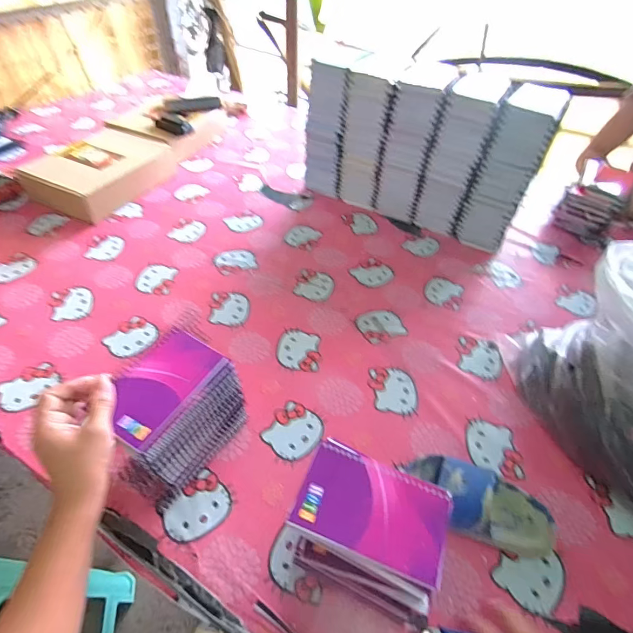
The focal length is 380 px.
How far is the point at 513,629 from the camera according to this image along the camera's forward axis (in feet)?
1.148

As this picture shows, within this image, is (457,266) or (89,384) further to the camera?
(457,266)

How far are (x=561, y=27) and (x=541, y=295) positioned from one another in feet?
3.724

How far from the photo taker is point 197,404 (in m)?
0.423

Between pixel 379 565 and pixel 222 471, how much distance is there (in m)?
0.251

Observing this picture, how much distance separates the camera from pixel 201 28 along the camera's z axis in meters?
1.782

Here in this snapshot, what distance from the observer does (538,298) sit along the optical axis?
2.460ft

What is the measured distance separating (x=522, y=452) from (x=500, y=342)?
7.57 inches

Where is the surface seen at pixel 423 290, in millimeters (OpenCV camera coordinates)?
(212, -52, 757)

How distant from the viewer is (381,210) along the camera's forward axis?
909 mm

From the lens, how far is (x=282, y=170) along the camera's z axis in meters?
1.059

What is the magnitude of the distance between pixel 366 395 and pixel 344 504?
25.2 centimetres

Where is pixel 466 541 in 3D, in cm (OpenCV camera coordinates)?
(17.7, 26.6, 45.3)

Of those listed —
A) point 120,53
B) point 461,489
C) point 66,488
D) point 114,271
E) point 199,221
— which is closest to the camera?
point 66,488

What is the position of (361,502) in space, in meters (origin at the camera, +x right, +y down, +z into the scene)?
(0.040, 0.167, 0.346)

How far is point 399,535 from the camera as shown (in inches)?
12.93

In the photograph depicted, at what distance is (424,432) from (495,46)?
1.631m

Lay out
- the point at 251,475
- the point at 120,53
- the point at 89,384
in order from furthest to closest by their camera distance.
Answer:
the point at 120,53
the point at 251,475
the point at 89,384

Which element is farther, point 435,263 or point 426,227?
point 426,227

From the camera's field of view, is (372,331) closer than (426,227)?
Yes

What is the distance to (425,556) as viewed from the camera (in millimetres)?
317

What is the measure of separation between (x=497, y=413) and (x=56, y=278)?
803 mm

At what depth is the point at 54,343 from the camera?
62.3 cm
